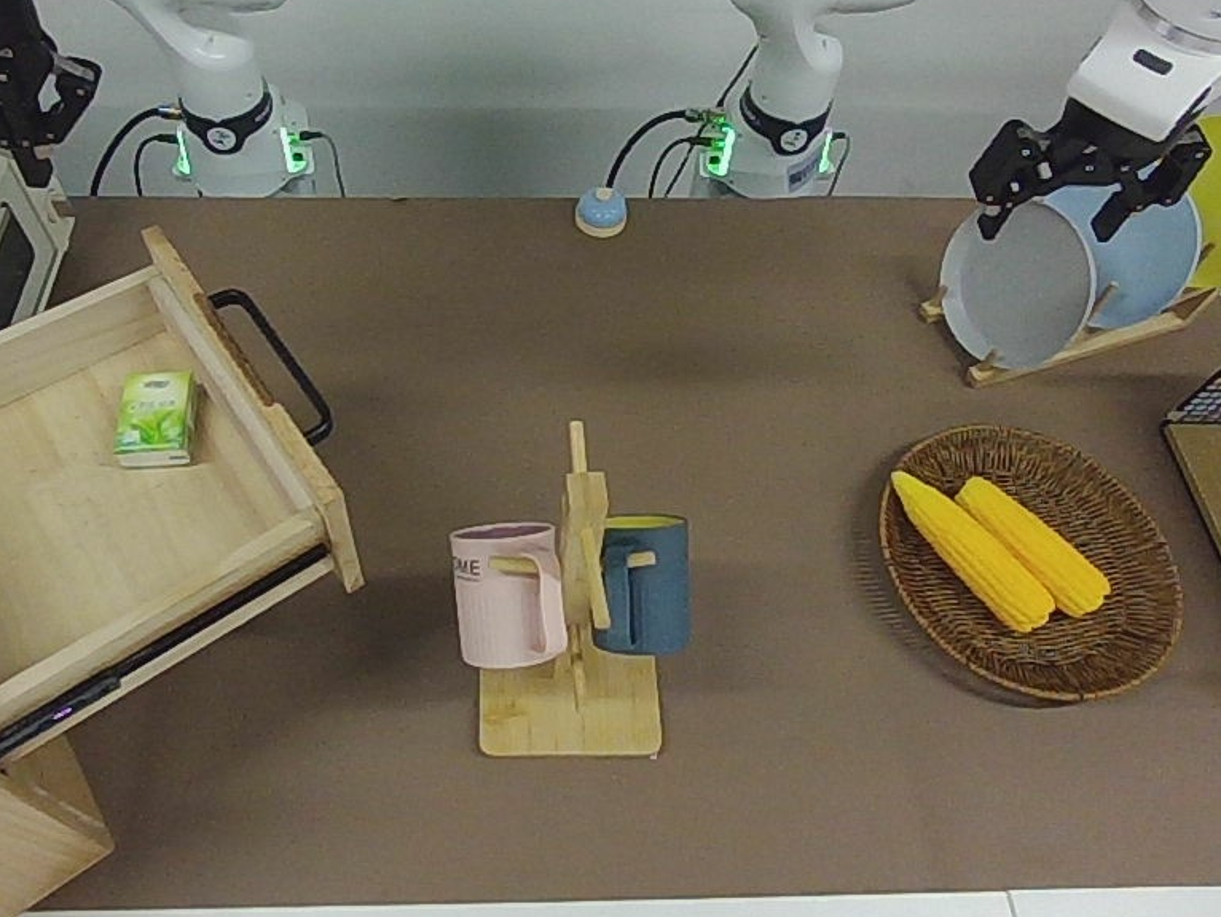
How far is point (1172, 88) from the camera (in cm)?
57.5
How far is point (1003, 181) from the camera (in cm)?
70.8
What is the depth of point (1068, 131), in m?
0.68
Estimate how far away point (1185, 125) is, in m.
0.64
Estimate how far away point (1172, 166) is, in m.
0.71
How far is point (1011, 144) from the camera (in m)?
0.69
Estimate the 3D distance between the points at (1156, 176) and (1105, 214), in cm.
4.3
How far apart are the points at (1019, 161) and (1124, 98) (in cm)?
11.2
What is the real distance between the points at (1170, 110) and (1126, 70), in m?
0.04
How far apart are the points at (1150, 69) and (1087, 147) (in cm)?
10.7
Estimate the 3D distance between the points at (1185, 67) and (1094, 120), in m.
0.08
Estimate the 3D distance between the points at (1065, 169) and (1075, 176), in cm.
0.8
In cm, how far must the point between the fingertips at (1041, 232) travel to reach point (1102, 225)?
4.5
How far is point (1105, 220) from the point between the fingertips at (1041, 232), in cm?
4.5
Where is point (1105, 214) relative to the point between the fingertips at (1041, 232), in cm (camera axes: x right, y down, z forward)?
4.3, -1.2, -1.3
